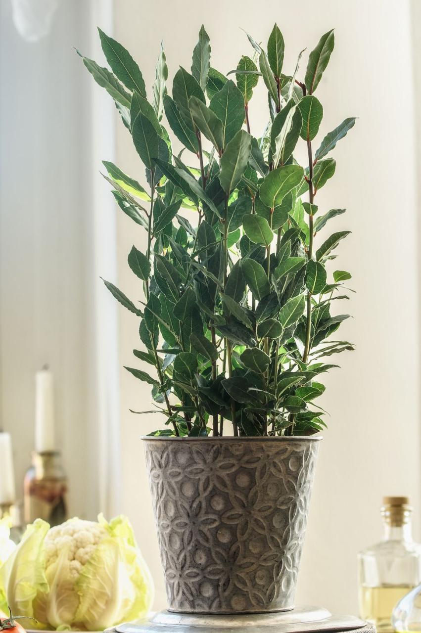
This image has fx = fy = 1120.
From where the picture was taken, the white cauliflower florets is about four feet away.
